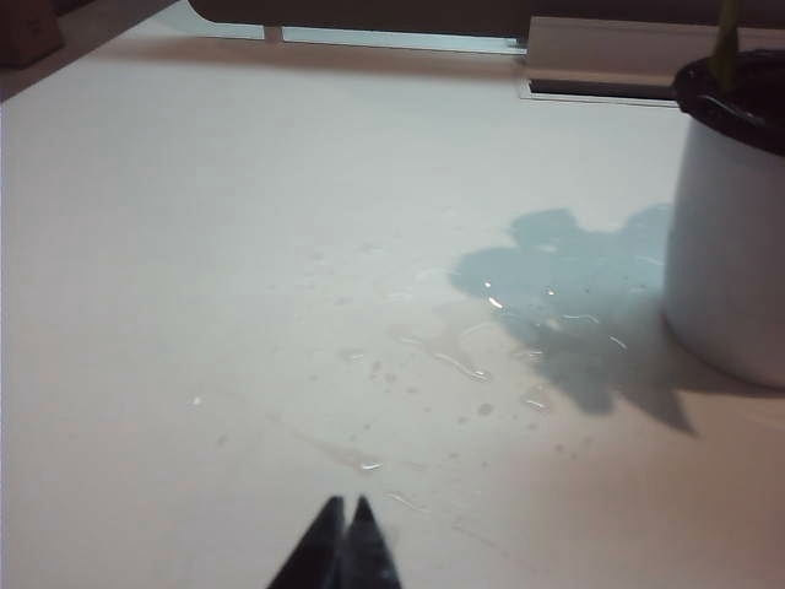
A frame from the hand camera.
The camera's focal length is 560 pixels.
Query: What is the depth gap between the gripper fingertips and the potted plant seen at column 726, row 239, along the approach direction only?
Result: ~16.0 centimeters
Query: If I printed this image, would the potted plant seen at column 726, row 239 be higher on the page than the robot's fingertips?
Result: Yes
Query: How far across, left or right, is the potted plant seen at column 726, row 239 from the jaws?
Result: Right by 14.8 centimeters
